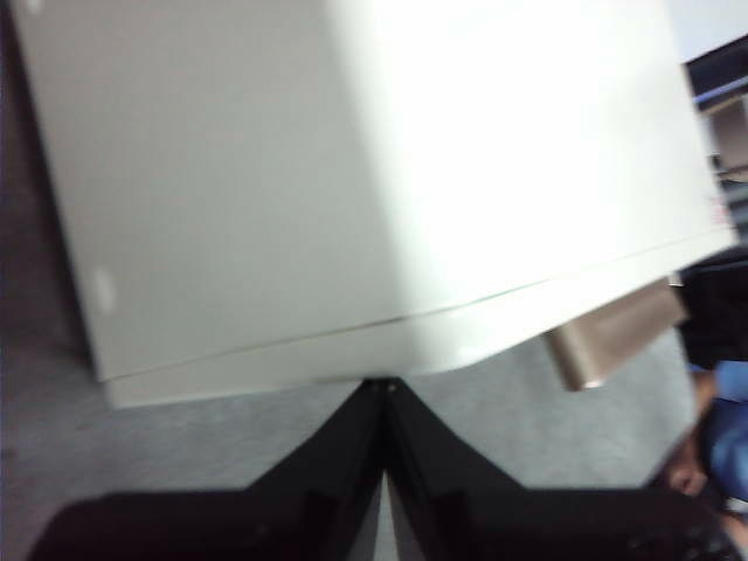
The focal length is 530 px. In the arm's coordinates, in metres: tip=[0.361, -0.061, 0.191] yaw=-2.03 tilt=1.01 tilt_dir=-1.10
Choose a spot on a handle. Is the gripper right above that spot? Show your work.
Handle: at (614, 339)
Going straight down, the gripper lands at: (108, 455)
Offset right in the picture ~ 0.109 m
Offset up in the picture ~ 0.036 m
Picture right, in the arm's axes = (cos(yaw), sin(yaw)) = (cos(-2.03), sin(-2.03)) = (-0.443, -0.896)
Picture up, in the arm's axes = (-sin(yaw), cos(yaw)) = (0.896, -0.443)
Move = offset right * picture right + offset up * picture up = 0.109 * (-0.443, -0.896) + 0.036 * (0.896, -0.443) = (-0.016, -0.114) m
New position = tip + move = (0.361, -0.061) + (-0.016, -0.114) = (0.345, -0.175) m
Length of the move = sqrt((-0.016)**2 + (-0.114)**2) = 0.115 m
Lined up (within 0.02 m)? 0.115 >= 0.02, so no
